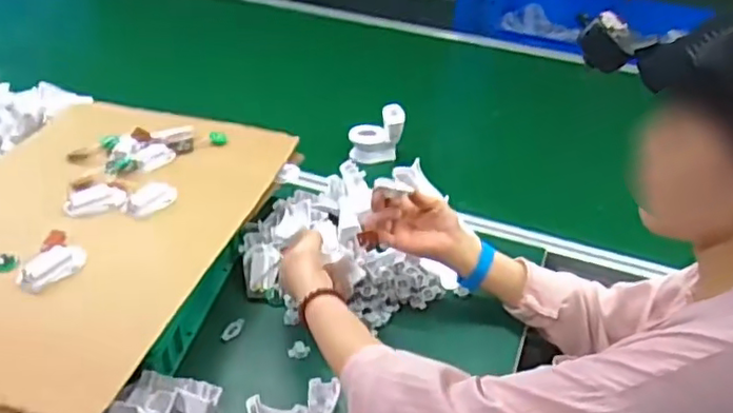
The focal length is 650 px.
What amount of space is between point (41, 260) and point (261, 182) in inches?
14.81

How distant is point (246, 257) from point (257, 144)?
0.731 feet

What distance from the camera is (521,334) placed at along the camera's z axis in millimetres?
907

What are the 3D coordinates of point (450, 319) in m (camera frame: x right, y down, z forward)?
(0.119, 0.161, 0.920)

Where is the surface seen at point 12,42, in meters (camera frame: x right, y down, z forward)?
(-1.328, -0.614, 2.430)

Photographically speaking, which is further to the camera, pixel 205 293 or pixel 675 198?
pixel 205 293

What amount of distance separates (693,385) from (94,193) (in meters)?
0.765

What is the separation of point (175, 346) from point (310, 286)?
7.87 inches

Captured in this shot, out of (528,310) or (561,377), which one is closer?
(561,377)

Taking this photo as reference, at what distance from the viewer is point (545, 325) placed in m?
0.889

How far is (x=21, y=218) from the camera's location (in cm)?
87.2

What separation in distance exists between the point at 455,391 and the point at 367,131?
711mm

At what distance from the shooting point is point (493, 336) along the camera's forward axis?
0.906 m

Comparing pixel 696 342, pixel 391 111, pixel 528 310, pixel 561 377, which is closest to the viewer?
pixel 696 342

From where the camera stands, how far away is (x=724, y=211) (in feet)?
1.859

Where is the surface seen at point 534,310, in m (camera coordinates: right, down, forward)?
(0.227, 0.140, 0.874)

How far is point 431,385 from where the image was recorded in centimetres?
58.0

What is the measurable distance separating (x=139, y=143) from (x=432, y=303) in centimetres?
51.3

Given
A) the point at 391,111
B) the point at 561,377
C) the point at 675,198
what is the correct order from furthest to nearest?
1. the point at 391,111
2. the point at 675,198
3. the point at 561,377

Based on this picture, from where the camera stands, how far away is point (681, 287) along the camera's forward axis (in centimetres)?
79.5

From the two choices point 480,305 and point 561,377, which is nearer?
point 561,377

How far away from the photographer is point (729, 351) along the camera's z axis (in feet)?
1.570

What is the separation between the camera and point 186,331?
0.858 metres
